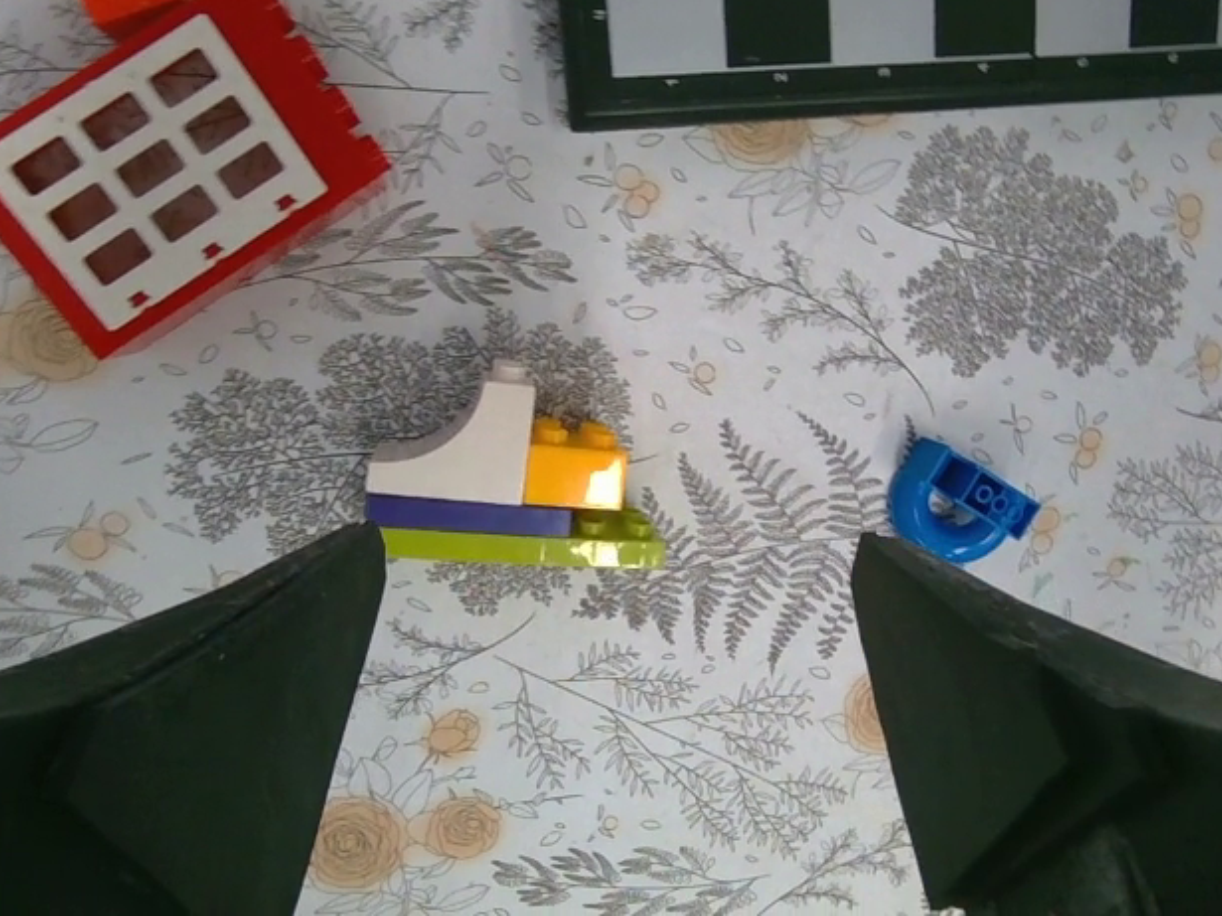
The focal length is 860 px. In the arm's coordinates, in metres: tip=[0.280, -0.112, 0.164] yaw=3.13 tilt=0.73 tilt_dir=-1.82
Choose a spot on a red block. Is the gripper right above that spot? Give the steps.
Red block: at (173, 169)
Spot straight below the gripper: (540, 443)
Error right in the picture ~ -0.102 m
Error up in the picture ~ 0.081 m
Picture right, in the arm's axes = (cos(yaw), sin(yaw)) = (cos(3.13), sin(3.13)) = (-1.000, 0.012)
Picture up, in the arm's axes = (-sin(yaw), cos(yaw)) = (-0.012, -1.000)
Move = error right * picture right + error up * picture up = -0.102 * (-1.000, 0.012) + 0.081 * (-0.012, -1.000) = (0.101, -0.082) m
New position = tip + move = (0.280, -0.112) + (0.101, -0.082) = (0.381, -0.194) m
Length of the move = sqrt(0.101**2 + (-0.082)**2) = 0.130 m
Lined up (within 0.02 m)? 0.130 >= 0.02, so no
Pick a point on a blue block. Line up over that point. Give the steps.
Blue block: at (450, 517)
Spot straight below the gripper: (540, 443)
Error right in the picture ~ -0.029 m
Error up in the picture ~ -0.022 m
Picture right, in the arm's axes = (cos(yaw), sin(yaw)) = (cos(3.13), sin(3.13)) = (-1.000, 0.012)
Picture up, in the arm's axes = (-sin(yaw), cos(yaw)) = (-0.012, -1.000)
Move = error right * picture right + error up * picture up = -0.029 * (-1.000, 0.012) + (-0.022) * (-0.012, -1.000) = (0.029, 0.022) m
New position = tip + move = (0.280, -0.112) + (0.029, 0.022) = (0.309, -0.090) m
Length of the move = sqrt(0.029**2 + 0.022**2) = 0.036 m
Already lined up (within 0.02 m)? 0.036 >= 0.02, so no
